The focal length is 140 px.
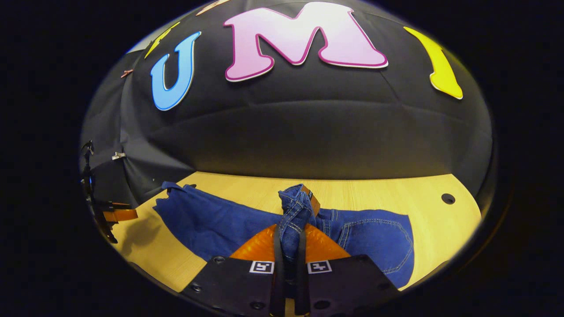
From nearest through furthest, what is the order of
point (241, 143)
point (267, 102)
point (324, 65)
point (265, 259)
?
point (265, 259)
point (324, 65)
point (267, 102)
point (241, 143)

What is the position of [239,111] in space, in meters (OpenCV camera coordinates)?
(-0.115, -0.150, 0.337)

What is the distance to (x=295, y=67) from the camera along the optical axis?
234 millimetres

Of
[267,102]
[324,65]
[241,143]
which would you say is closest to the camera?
[324,65]

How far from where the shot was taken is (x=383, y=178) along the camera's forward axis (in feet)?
1.154

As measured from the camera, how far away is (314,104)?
279 mm

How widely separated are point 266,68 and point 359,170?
0.383 meters

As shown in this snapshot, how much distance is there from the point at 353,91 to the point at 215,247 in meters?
0.452

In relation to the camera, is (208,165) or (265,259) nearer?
(265,259)

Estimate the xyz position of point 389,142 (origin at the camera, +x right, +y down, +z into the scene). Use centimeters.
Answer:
(26.4, -5.4, 27.6)

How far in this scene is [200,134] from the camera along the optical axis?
0.432 m

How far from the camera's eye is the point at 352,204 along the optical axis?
0.301 m

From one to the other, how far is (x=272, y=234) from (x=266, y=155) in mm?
329

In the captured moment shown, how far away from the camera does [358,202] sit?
0.983ft

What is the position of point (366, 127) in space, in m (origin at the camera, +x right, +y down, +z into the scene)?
(0.192, -0.091, 0.274)

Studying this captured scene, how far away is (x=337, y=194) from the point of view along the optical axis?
1.138ft

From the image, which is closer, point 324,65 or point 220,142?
point 324,65

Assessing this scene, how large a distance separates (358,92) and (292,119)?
168 mm

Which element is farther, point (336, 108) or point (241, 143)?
point (241, 143)

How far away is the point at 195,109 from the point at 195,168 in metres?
0.361

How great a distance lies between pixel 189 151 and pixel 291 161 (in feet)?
1.439

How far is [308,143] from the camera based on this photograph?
1.151ft

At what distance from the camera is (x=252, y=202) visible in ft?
1.213
